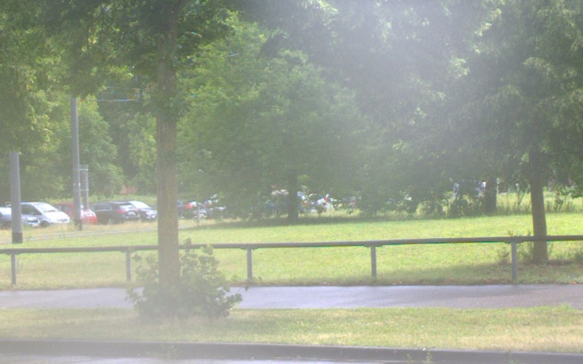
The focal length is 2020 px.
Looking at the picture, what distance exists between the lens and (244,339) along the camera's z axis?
70.3 ft

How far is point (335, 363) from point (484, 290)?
338 inches

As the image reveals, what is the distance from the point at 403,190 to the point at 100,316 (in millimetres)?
38103

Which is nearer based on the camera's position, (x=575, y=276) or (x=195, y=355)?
(x=195, y=355)

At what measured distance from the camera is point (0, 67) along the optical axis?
38194mm

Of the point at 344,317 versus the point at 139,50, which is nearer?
the point at 344,317

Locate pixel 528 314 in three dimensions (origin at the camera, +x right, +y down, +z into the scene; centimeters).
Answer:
(277, 154, 2376)

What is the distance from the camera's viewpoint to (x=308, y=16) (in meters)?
24.0

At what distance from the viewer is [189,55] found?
24.6 meters

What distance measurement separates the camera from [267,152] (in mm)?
68972

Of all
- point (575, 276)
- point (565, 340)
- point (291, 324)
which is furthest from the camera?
point (575, 276)

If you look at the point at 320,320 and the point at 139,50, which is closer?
the point at 320,320

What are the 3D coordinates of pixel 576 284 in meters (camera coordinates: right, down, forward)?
(4.00, 1.43, 28.52)

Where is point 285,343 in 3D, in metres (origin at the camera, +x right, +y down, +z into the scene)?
(-0.06, 1.66, 20.84)

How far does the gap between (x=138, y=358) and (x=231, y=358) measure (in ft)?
3.86

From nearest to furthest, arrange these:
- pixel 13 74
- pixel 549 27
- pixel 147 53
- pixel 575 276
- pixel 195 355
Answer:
pixel 195 355 < pixel 147 53 < pixel 575 276 < pixel 549 27 < pixel 13 74

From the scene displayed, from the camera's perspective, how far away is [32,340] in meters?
22.6

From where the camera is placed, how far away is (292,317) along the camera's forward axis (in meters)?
24.7

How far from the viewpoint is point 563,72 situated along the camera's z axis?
94.1ft

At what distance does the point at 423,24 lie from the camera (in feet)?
82.0

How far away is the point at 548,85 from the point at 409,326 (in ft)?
24.9

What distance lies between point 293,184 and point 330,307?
145 ft

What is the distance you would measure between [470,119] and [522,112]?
0.85 meters
